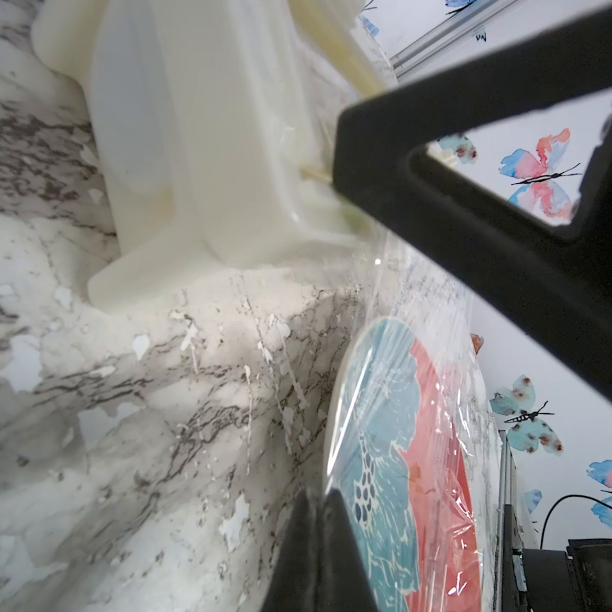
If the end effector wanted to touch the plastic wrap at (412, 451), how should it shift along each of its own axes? Right: 7.2 cm; down: 11.2 cm; forward: 11.6 cm
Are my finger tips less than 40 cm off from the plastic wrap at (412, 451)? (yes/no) Yes
